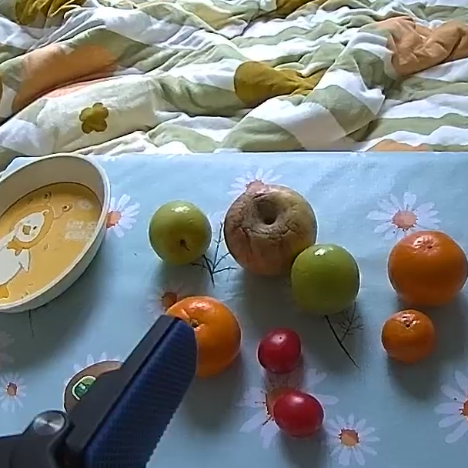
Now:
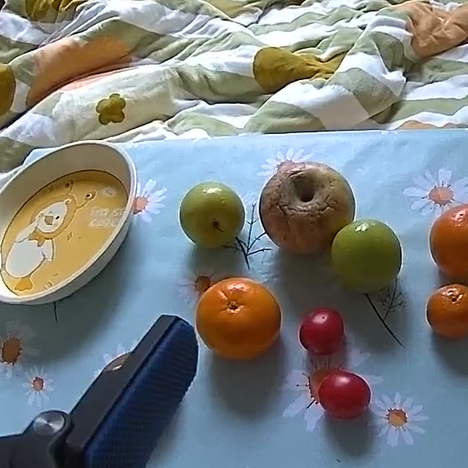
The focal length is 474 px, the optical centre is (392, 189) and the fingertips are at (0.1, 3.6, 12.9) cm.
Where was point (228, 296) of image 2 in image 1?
[189, 314]
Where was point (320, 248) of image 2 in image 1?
[281, 270]
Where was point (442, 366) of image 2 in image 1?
[396, 390]
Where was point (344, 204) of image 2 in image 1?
[305, 228]
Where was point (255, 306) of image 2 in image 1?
[216, 325]
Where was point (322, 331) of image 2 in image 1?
[280, 351]
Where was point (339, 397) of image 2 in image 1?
[293, 416]
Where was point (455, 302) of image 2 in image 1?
[409, 327]
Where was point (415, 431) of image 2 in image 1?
[366, 451]
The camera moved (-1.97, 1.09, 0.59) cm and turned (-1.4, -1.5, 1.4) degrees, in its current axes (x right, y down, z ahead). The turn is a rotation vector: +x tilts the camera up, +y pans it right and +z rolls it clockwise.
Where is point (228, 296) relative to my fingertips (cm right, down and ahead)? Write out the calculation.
Same point in image 1: (189, 314)
Lens distortion: too large to triangulate
Depth by eye ~ 29.5 cm
Right of the camera ~ -10.9 cm
Down from the camera ~ 7.1 cm
Offset = (right, down, depth) - fingertips = (-10.9, 7.1, 29.5) - (0.1, 3.6, 12.9) = (-11.0, 3.5, 16.6) cm
Between the fingers? no
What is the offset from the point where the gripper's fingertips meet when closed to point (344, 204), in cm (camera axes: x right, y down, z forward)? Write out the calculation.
Same point in image 1: (305, 228)
Lens distortion: small
Corrected for the turn = (305, 228) rotated by (1.4, 1.5, -1.4) degrees = (319, 218)
Disparity in x = 319 - 344 = -25 px
Pixels from centre = 319 - 392 = -73 px
Depth = (focal length * move right - pixels from centre * move ahead) / disparity = (474 * (-1.97) - (-73) * 0.59) / (-25) = (-933.78 - (-43.07)) / (-25) = -890.71 / (-25) = 35.6 cm
Right of the camera = (x - centre x) * depth / focal length = (344 - 392) * 35.6 / 474 = -3.6 cm
Down from the camera = (y - centre y) * depth / focal length = (204 - 189) * 35.6 / 474 = 1.1 cm
Offset = (right, down, depth) - fingertips = (-3.6, 1.1, 35.6) - (0.1, 3.6, 12.9) = (-3.7, -2.5, 22.7) cm
Between the fingers? no
